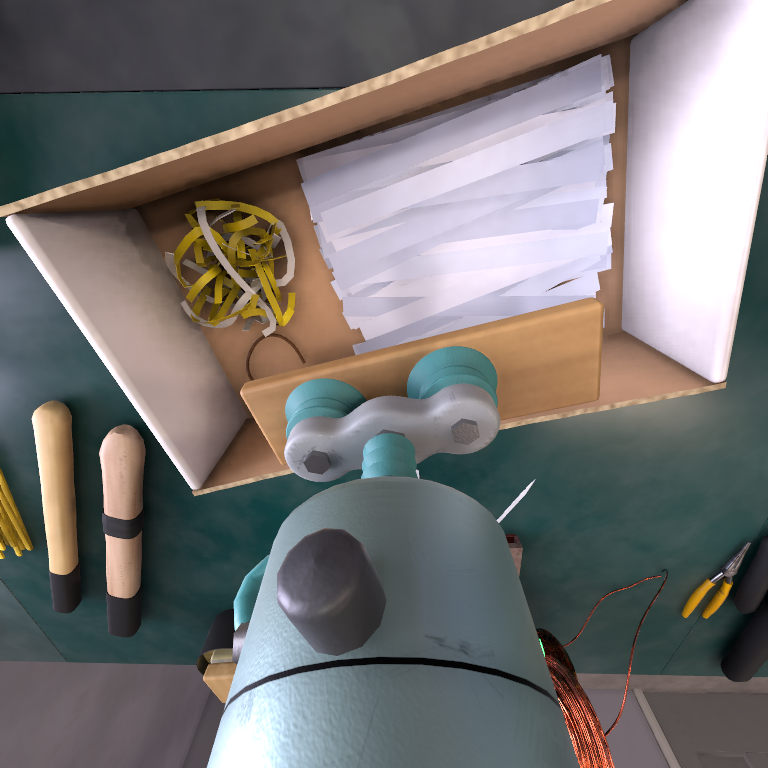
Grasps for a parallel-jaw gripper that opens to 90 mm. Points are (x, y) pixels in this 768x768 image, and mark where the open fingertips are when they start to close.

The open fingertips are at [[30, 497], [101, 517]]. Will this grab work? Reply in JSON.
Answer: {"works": true}

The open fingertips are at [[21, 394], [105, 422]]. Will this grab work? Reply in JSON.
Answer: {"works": false, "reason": "off_balance"}

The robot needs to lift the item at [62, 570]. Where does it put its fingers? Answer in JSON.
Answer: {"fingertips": [[32, 516], [102, 536]]}

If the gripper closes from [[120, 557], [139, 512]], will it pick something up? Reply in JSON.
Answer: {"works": false, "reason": "too_narrow"}

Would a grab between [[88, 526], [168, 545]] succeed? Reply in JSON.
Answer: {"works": true}

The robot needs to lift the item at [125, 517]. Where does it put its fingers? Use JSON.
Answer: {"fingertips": [[103, 535], [155, 547]]}

